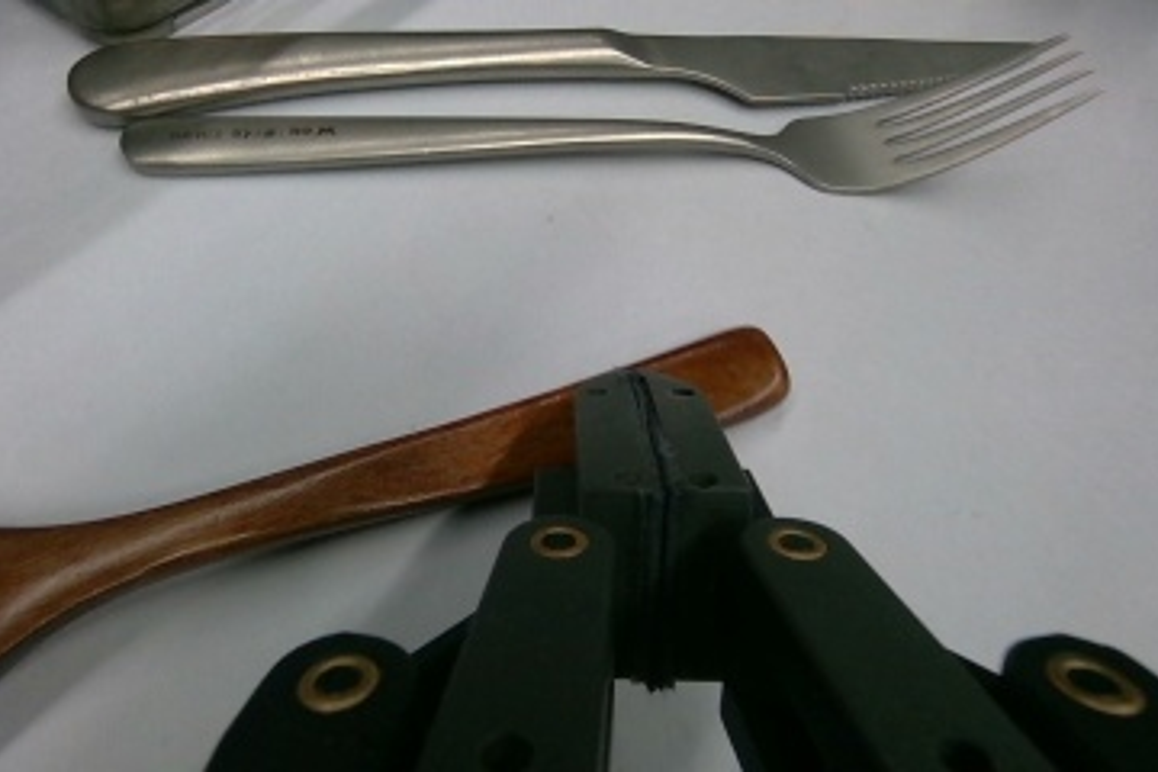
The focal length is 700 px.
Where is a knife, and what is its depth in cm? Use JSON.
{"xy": [143, 78], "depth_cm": 13.3}
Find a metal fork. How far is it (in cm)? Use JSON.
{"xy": [860, 152], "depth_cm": 15.9}
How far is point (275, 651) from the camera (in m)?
0.09
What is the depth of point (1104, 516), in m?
0.12
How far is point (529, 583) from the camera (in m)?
0.06
